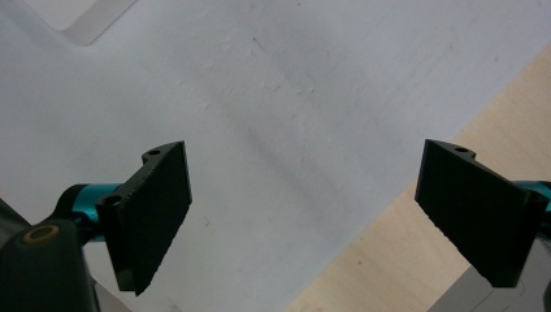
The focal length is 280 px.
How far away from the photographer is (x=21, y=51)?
22.2 centimetres

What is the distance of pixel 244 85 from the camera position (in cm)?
23.7

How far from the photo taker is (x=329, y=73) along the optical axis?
24.3 cm

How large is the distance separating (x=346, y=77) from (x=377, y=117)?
0.147 ft

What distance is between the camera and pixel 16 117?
22.4 cm

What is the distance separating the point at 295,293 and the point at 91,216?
0.714ft

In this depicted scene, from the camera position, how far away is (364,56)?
24.4cm

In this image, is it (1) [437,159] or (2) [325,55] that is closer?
(1) [437,159]

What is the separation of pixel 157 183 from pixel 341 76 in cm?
20.1

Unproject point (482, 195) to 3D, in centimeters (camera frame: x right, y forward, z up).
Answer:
(5.6, 7.6, -1.1)

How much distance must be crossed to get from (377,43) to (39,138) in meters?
0.292

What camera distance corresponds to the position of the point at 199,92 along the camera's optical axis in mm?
235

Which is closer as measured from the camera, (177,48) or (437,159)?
(437,159)

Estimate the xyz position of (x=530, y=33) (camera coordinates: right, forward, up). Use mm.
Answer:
(233, 256, 112)

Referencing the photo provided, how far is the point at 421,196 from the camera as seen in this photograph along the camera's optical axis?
0.106m

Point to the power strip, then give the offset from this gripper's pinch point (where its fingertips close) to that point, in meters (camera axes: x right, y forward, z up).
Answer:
(87,16), offset (-0.143, 0.089, 0.106)

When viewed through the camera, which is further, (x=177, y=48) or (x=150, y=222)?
(x=177, y=48)

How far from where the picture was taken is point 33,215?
0.751 ft
